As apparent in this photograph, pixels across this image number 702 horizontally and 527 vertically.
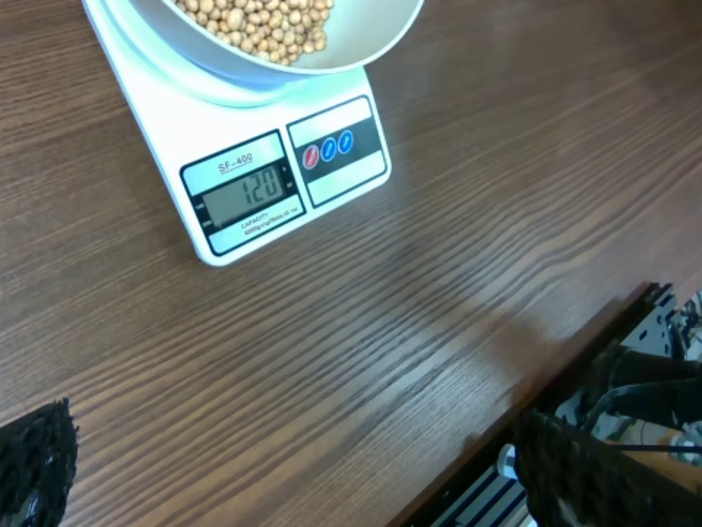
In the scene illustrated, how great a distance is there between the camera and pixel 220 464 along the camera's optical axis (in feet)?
0.945

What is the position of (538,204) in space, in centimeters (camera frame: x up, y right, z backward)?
(5.5, 17.3, -45.6)

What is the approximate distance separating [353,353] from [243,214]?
0.433 feet

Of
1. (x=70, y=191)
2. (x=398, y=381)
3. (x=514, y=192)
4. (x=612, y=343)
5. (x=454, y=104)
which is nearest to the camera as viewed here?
(x=70, y=191)

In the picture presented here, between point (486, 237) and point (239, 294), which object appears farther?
point (486, 237)

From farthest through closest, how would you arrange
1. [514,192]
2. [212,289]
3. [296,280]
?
[514,192], [296,280], [212,289]

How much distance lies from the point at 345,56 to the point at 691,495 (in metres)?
0.226

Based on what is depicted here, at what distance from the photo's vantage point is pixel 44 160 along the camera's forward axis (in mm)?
230

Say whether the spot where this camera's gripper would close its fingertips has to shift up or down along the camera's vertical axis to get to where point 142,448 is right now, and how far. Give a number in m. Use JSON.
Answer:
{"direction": "down", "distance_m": 0.072}

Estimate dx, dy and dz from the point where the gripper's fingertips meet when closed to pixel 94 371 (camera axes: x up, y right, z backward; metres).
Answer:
(-0.025, -0.130, -0.151)

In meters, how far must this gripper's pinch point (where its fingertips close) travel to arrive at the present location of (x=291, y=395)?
0.229

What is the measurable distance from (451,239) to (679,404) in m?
0.233

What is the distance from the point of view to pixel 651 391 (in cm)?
43.6

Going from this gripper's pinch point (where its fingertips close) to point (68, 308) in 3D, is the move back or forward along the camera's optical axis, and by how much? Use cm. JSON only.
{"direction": "forward", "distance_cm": 14.3}

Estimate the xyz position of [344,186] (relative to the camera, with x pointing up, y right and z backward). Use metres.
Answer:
(0.051, -0.005, -0.316)

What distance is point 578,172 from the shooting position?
0.490 metres

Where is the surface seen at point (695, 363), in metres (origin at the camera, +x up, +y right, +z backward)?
(-0.085, 0.292, -0.429)

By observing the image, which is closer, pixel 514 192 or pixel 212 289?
pixel 212 289

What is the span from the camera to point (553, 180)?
18.44 inches

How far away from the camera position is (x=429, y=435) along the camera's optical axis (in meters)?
0.386

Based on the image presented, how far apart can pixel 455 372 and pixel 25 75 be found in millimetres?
357

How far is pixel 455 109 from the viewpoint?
393 mm

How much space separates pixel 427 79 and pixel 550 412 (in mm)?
303

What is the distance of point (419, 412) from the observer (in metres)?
0.380

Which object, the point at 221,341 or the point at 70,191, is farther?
the point at 221,341

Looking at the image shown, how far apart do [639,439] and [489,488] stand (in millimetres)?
198

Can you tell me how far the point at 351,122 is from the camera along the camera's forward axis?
1.026 feet
